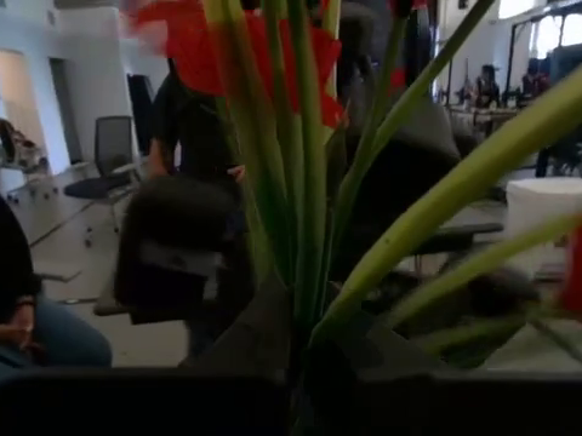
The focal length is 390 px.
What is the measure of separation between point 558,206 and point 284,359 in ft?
9.275

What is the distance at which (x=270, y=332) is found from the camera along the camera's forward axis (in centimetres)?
7.0

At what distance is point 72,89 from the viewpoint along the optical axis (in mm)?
4718

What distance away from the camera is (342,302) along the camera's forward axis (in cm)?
8.1

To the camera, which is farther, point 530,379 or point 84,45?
point 84,45

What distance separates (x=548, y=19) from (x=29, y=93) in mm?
5777

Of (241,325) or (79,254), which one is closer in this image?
(241,325)

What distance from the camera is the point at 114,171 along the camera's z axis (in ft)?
10.805

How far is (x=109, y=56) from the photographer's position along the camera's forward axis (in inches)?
186.77

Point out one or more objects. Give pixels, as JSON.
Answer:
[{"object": "stems", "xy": [279, 182]}]

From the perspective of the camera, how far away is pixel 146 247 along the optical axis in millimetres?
155

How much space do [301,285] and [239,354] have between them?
1.31 inches

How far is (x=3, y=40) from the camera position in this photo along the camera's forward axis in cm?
428.9

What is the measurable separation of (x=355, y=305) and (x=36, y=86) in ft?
18.581

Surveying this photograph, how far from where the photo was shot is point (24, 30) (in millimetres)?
4470

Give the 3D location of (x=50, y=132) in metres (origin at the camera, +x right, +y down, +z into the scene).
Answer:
(-2.999, -1.066, 4.654)

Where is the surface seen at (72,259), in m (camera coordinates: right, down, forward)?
(-1.668, 0.319, 2.861)

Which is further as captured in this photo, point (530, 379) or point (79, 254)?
point (79, 254)
